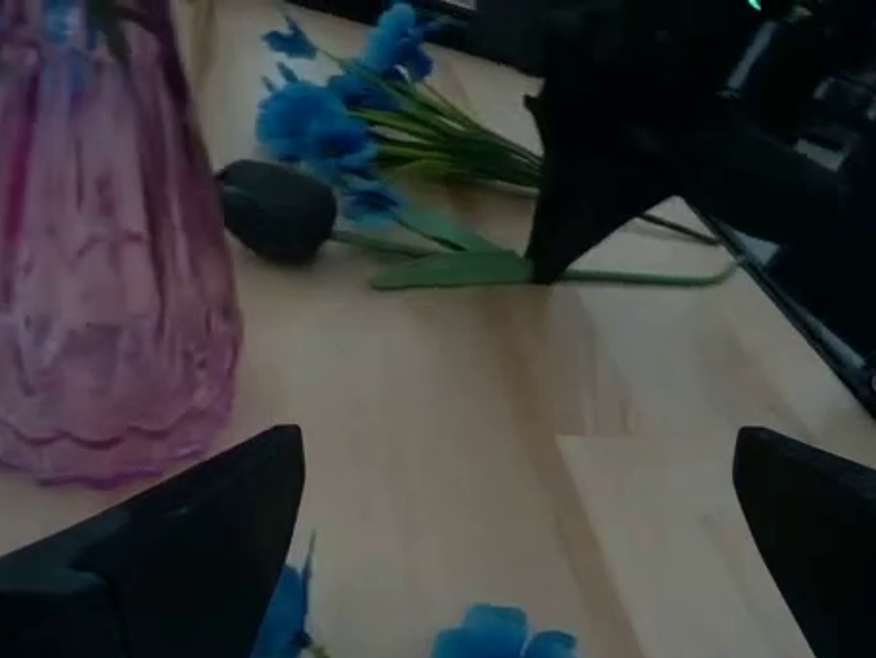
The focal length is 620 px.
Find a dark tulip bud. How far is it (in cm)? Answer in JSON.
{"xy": [278, 208], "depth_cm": 23.0}
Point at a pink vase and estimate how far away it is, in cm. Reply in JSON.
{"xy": [77, 288], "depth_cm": 12.6}
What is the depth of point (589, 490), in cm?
21.4
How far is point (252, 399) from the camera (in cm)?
19.3
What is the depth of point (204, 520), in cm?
7.3
